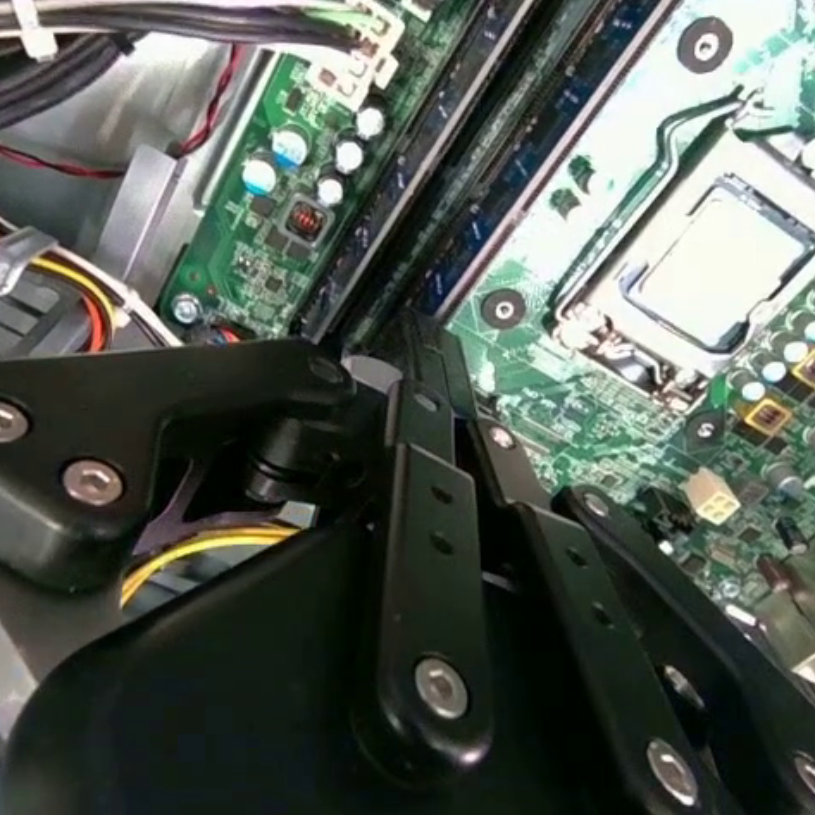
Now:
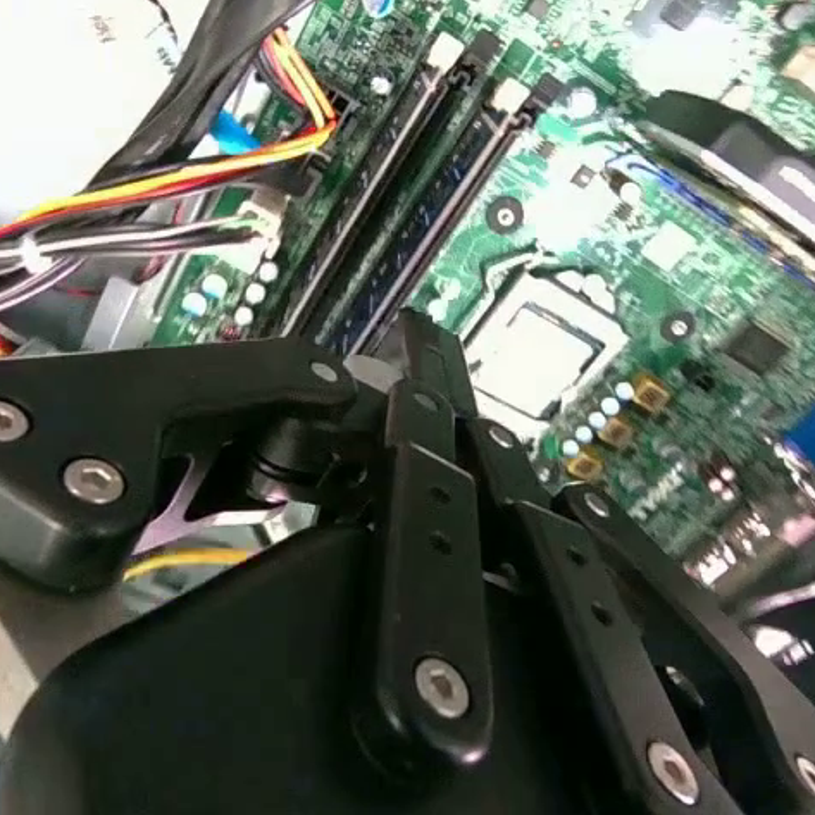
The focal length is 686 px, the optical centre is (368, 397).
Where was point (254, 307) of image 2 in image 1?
[346, 179]
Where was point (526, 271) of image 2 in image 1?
[726, 130]
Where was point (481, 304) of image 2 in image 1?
[658, 179]
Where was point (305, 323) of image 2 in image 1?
[411, 209]
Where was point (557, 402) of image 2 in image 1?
[743, 325]
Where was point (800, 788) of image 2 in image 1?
on the gripper
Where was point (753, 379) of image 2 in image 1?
out of view
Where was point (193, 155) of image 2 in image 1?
out of view
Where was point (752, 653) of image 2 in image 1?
on the gripper
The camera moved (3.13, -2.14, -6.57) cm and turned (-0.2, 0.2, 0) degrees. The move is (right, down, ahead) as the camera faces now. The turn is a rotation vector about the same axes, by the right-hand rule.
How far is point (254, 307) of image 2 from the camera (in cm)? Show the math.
Match in image 1: (346, 179)
Lens distortion: small
Without the rotation = (346, 179) rotated by (0.2, -0.2, 0) degrees = (344, 176)
Shift in y = 176 - 307 = -131 px
Pixels from centre = 176 - 397 = -221 px
Depth = (focal length × move down - pixels from centre × move ahead) / shift = (686 × (-2.14) - (-221) × (-6.57)) / (-131) = (-1468.04 - 1451.97) / (-131) = -2920.01 / (-131) = 22.3 cm
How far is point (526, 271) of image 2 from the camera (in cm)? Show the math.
Match in image 1: (726, 130)
Lens distortion: small
Without the rotation = (726, 130) rotated by (0.2, -0.2, 0) degrees = (723, 128)
Shift in x = 723 - 526 = 197 px
Pixels from centre = 723 - 368 = 355 px
Depth = (focal length × move right - pixels from centre × move ahead) / shift = (686 × 3.13 - 355 × (-6.57)) / 197 = (2147.18 - (-2332.35)) / 197 = 4479.53 / 197 = 22.7 cm
